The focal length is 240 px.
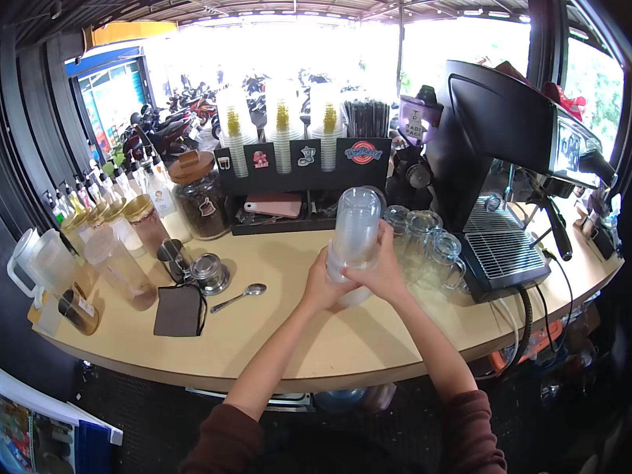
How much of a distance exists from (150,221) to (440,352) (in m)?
0.69

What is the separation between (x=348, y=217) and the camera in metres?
0.37

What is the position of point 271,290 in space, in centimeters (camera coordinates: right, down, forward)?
(-9.6, 11.6, 51.5)

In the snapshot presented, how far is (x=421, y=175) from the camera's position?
508 millimetres

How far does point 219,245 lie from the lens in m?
0.61

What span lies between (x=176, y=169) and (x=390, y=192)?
0.54m

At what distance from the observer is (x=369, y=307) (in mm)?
477

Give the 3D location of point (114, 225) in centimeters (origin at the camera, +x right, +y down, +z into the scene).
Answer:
(-53.3, -3.7, 48.0)

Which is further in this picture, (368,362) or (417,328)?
(368,362)

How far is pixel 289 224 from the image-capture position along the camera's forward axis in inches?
24.17

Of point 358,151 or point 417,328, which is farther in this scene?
point 358,151

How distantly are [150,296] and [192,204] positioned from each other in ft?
0.82

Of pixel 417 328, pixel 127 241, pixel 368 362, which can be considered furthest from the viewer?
pixel 127 241

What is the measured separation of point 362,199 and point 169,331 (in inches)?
18.36

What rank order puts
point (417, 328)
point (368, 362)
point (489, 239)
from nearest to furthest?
1. point (417, 328)
2. point (368, 362)
3. point (489, 239)

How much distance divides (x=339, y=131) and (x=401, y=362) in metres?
0.51

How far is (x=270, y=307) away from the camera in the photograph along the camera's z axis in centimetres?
48.6

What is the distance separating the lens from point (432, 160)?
55.2 centimetres

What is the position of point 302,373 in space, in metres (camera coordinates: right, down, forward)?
(-0.023, 0.248, 0.390)

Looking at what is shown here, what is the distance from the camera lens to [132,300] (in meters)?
0.43

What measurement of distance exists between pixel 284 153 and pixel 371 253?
314 millimetres

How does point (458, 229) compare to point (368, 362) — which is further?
point (458, 229)

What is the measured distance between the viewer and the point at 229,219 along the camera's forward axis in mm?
608
